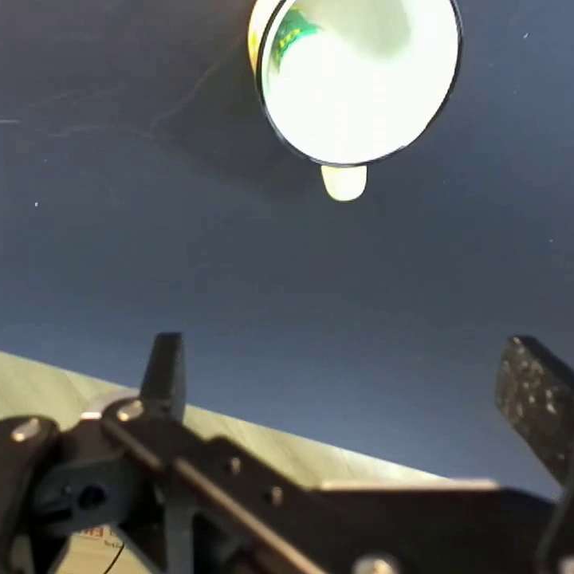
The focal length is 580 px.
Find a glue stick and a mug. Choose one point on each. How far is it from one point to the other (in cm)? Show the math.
Glue stick: at (294, 34), depth ~ 26.3 cm
Mug: at (345, 181), depth ~ 31.2 cm
Gap in the image plane ~ 6.5 cm
Depth gap = 31.2 - 26.3 = 4.9 cm
Distance = sqrt(gap in the image plane**2 + depth gap**2) = sqrt(6.5**2 + 4.9**2) = 8.1 cm
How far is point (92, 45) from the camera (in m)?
0.33
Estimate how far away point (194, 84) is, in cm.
35.0
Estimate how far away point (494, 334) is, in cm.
47.9
